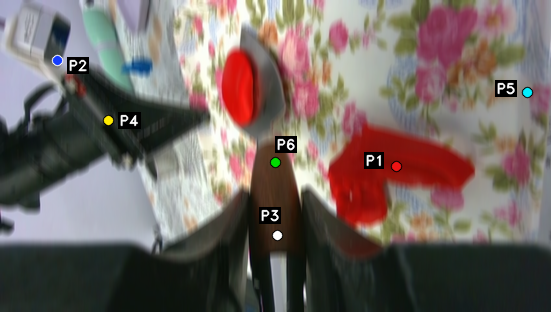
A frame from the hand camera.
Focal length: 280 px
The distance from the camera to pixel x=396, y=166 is 146mm.
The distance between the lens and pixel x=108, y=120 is 264mm.
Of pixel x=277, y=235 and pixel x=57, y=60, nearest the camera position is pixel x=277, y=235.
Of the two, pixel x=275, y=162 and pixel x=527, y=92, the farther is pixel x=275, y=162.
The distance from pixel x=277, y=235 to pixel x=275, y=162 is 50mm.
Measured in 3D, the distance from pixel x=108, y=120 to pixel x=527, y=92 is 303mm.
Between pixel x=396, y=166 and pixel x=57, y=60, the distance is 304mm.
